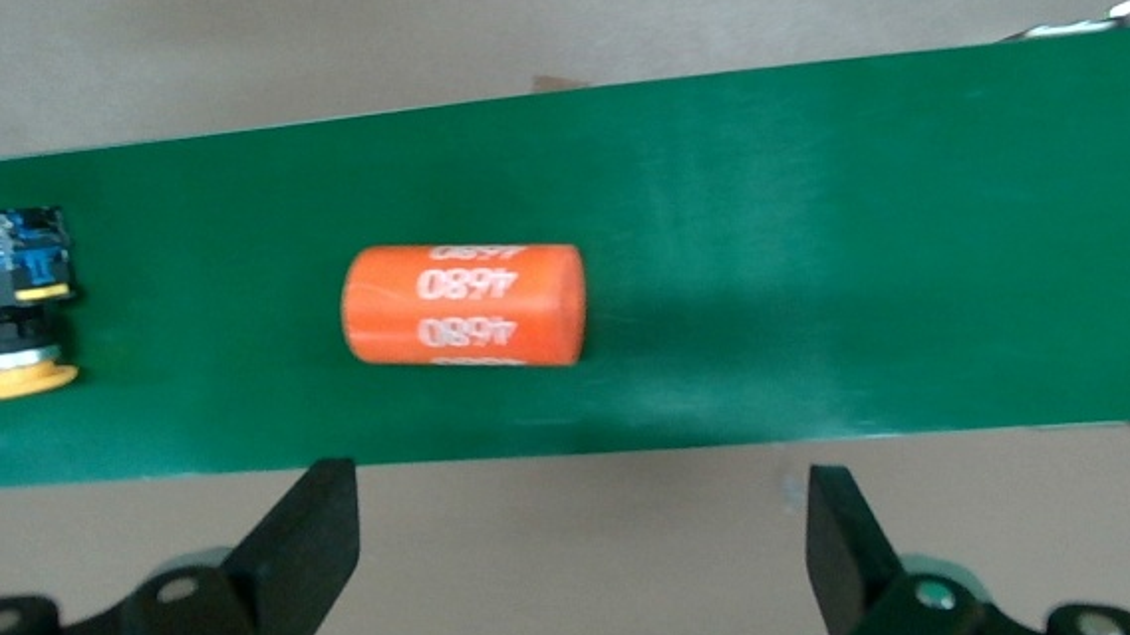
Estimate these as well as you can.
The longest measurement of the orange cylinder is around 3.6 inches.
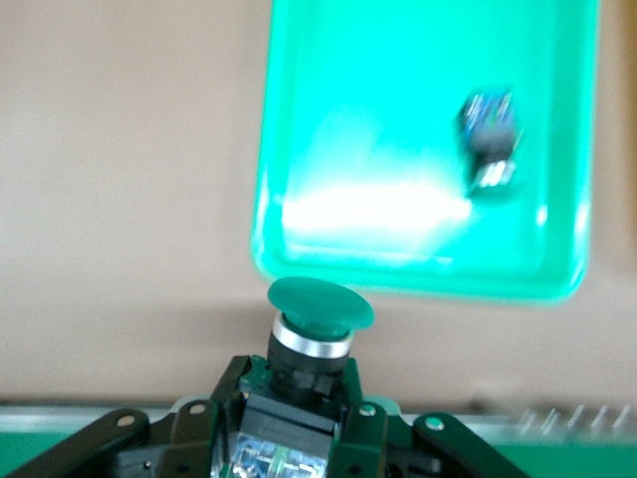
The longest measurement of the green-capped button is around 1.6 inches.
